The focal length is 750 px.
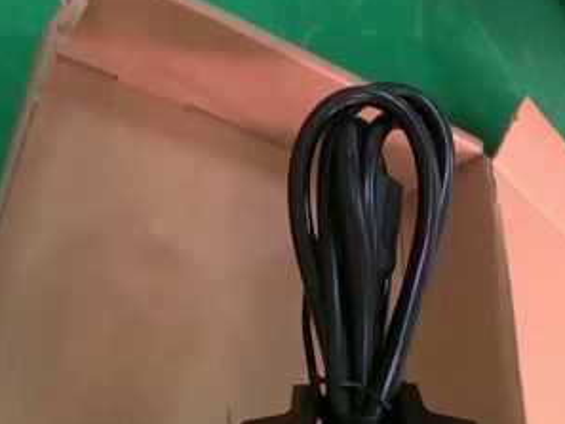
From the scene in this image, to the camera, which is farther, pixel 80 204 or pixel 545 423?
pixel 545 423

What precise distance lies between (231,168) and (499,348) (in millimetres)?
125

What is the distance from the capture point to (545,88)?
46.9 centimetres

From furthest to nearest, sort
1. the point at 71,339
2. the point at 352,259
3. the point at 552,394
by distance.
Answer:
the point at 552,394, the point at 71,339, the point at 352,259

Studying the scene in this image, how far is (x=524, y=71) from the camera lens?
46.1cm

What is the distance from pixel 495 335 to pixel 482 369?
0.046 feet

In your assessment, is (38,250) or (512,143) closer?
(38,250)

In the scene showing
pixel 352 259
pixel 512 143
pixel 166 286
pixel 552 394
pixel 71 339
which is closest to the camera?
pixel 352 259

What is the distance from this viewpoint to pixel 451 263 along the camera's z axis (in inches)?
12.45

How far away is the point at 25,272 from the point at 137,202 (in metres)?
0.05

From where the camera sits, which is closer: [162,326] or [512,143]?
[162,326]

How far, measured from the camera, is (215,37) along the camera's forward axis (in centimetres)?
26.1

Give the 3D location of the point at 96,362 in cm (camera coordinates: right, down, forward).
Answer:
(-5.8, 4.7, 24.3)

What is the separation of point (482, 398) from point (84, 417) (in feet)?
0.47

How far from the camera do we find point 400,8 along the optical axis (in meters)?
0.41

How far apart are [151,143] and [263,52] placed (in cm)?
5.4

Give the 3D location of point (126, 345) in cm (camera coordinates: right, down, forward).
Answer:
(-5.0, 4.3, 25.1)

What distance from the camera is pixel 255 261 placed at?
29.2 cm

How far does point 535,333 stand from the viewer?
298 mm

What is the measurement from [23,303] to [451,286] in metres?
0.17

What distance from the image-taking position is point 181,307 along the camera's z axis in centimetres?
26.7

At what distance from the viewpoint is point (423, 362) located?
0.31 metres

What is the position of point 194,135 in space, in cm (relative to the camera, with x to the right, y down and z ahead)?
(-3.4, -3.0, 29.2)
